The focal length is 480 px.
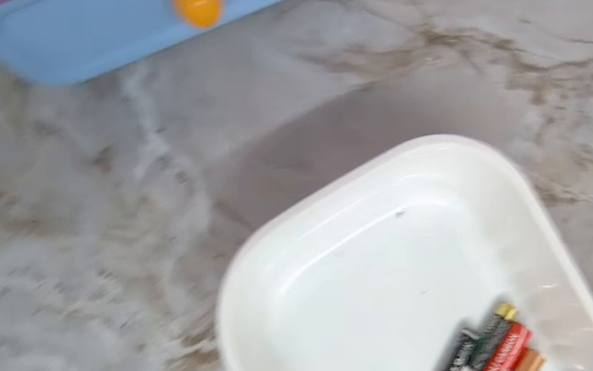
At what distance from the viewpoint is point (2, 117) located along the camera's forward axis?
32.4 cm

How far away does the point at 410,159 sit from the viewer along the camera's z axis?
0.784 feet

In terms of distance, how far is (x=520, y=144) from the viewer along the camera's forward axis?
288 mm

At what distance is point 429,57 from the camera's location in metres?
0.31

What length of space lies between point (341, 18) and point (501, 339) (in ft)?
0.68

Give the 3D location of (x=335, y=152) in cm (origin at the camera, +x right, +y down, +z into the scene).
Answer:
(2.5, -1.7, 29.9)

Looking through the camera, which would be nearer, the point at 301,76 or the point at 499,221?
the point at 499,221

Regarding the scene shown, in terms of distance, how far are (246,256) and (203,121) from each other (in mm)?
110

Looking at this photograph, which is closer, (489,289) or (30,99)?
(489,289)

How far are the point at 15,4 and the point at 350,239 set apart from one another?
18.0cm

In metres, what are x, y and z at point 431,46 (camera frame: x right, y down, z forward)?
(0.086, -0.079, 0.307)

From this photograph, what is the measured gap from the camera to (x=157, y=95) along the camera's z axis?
0.32 m

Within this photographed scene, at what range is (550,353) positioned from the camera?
0.25 m

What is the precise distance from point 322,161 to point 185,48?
100 mm

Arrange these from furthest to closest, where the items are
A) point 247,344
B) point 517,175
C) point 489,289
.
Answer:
point 489,289 → point 247,344 → point 517,175

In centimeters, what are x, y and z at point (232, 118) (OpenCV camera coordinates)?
(-3.4, -3.4, 31.0)

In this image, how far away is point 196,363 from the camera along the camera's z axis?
0.926 ft

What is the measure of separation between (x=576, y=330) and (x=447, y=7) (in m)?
0.20

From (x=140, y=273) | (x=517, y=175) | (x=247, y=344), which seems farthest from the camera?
(x=140, y=273)

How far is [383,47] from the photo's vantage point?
12.20 inches

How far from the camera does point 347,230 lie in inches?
11.13

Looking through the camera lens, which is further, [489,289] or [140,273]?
[140,273]

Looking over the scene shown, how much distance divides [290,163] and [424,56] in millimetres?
104
